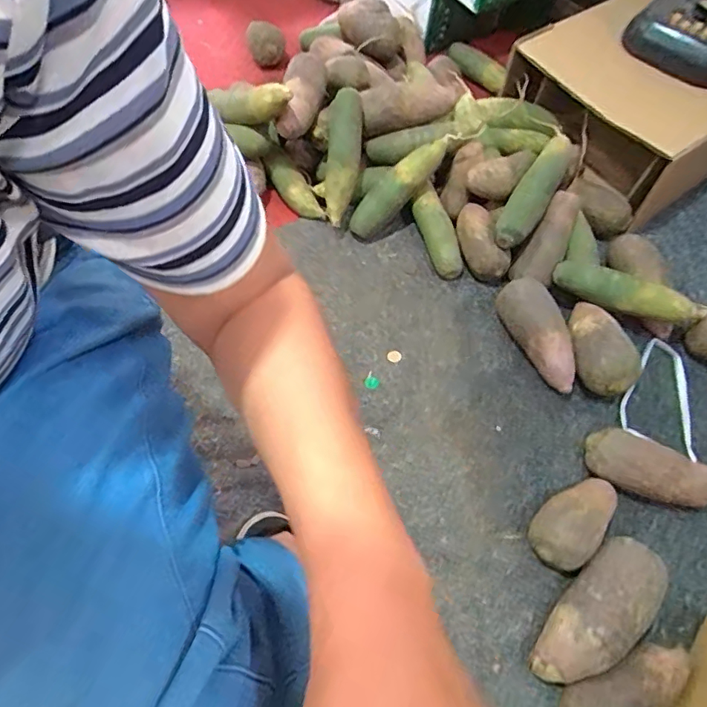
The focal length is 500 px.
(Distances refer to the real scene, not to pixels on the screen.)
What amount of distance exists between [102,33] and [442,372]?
629 mm

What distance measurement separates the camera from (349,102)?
0.779 metres

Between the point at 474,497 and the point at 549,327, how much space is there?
25.4cm

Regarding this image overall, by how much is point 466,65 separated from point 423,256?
49.0 centimetres

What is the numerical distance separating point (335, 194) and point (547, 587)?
2.016 feet

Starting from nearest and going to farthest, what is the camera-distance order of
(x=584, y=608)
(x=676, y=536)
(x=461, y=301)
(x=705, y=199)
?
(x=584, y=608), (x=676, y=536), (x=461, y=301), (x=705, y=199)

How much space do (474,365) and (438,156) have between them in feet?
1.056

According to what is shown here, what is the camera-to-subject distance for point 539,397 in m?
0.721

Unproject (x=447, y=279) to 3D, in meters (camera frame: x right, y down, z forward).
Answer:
(0.152, -0.120, 0.814)

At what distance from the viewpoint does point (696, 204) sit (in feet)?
2.988

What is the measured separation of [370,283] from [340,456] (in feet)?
2.055

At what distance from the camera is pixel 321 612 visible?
0.176 m

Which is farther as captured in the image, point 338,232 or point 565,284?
point 338,232

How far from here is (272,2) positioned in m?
1.229

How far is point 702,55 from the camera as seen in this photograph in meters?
0.789

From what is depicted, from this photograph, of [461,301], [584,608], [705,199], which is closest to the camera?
[584,608]

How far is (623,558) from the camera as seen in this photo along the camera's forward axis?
1.829ft

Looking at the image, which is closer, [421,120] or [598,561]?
[598,561]

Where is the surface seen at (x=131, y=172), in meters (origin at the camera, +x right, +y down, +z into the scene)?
(-0.087, -0.071, 0.197)

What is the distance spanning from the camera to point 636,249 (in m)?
0.808

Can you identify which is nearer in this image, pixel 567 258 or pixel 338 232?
pixel 567 258

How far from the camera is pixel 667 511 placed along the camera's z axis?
65.3 centimetres

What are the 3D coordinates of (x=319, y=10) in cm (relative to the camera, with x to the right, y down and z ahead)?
(-7.9, -79.7, 116.9)
